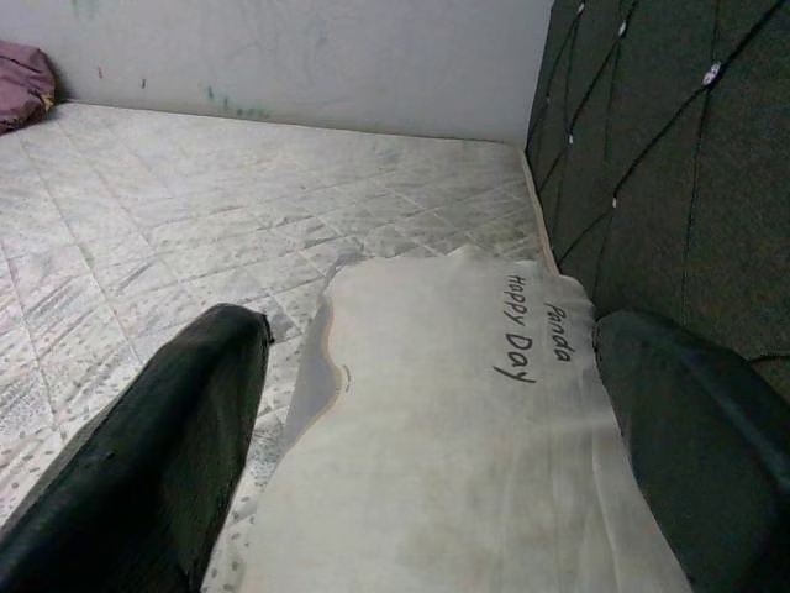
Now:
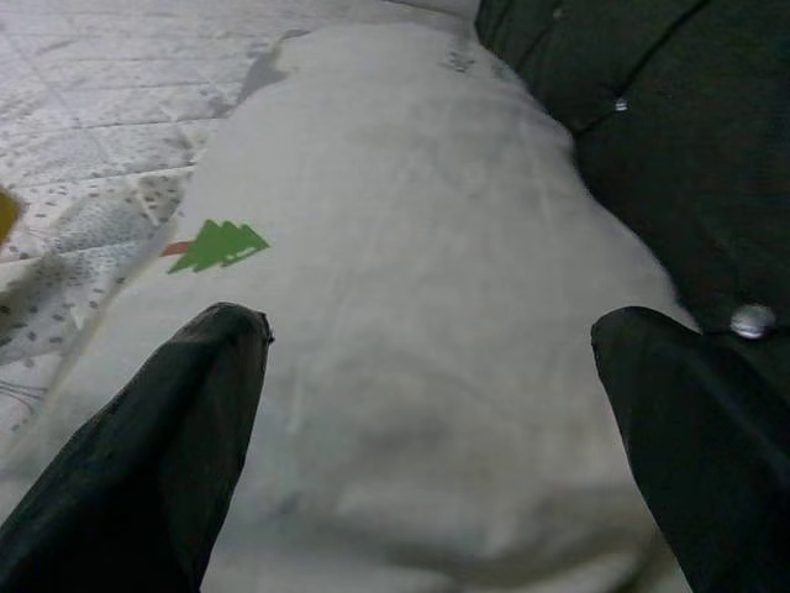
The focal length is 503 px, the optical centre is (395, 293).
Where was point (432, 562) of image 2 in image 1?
out of view
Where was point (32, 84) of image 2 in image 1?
[112, 334]
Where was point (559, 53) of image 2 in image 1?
[624, 263]
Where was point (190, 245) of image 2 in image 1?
out of view
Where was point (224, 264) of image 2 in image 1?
out of view
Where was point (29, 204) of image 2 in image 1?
hidden
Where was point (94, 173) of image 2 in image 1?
hidden
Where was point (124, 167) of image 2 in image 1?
hidden
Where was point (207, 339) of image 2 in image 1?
on the gripper
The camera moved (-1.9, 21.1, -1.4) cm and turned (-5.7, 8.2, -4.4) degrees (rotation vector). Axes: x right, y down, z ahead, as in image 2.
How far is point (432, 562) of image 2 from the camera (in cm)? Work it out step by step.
Match in image 1: out of view, so can't triangulate
Estimated depth ≈ 21.0 cm
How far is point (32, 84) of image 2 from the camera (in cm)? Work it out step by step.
Match in image 1: (112, 334)
Lens distortion: small
Without the rotation = (112, 334) rotated by (5.7, -8.2, 4.4) degrees = (8, 258)
Parallax in y = 258 − 84 = 174 px
Pixels from centre = 258 − 293 = -35 px
Depth = (focal length × move down − pixels from centre × move ahead) / parallax = (503 × 21.1 − (-35) × (-1.4)) / 174 = (10613.3 − 49) / 174 = 10564.3 / 174 = 60.7 cm
